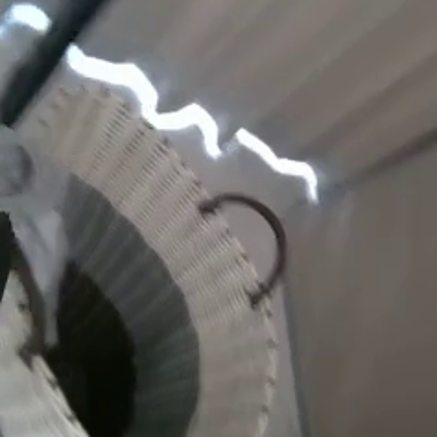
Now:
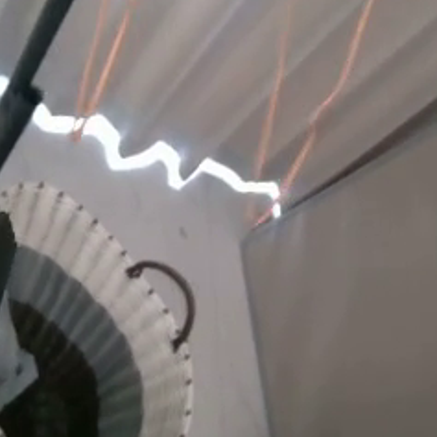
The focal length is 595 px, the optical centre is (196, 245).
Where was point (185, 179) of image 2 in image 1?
[222, 149]
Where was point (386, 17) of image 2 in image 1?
out of view
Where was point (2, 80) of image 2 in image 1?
[35, 9]
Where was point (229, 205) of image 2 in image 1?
[265, 183]
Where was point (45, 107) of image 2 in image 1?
[78, 47]
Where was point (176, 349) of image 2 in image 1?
[254, 306]
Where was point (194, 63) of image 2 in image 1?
[256, 10]
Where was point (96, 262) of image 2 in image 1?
[159, 195]
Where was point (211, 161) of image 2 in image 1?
[247, 133]
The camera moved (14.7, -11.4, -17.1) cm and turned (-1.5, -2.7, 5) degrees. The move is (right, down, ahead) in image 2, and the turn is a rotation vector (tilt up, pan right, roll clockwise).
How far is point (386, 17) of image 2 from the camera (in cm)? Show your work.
In image 1: out of view, so can't triangulate
Depth by eye ≈ 132.1 cm
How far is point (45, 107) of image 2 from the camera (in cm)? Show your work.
In image 1: (78, 47)
Lens distortion: small
Corrected for the turn = (78, 47) rotated by (1.5, 2.7, -5) degrees = (89, 41)
Shift in y = 41 - 107 = -66 px
Pixels from centre = 41 - 245 = -204 px
Depth = (focal length * move down - pixels from centre * move ahead) / shift = (595 * (-11.4) - (-204) * (-17.1)) / (-66) = (-6783 - 3488.4) / (-66) = -10271.4 / (-66) = 155.6 cm
